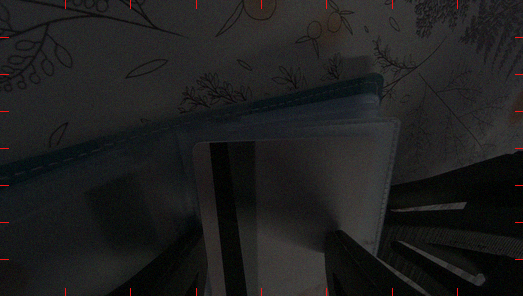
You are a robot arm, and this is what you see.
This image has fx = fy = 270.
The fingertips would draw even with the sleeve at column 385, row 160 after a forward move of 0.6 cm.
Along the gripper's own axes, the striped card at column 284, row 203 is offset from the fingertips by 0.5 cm right, 1.7 cm up and 0.0 cm forward.
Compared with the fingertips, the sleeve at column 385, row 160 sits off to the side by 3.9 cm right.
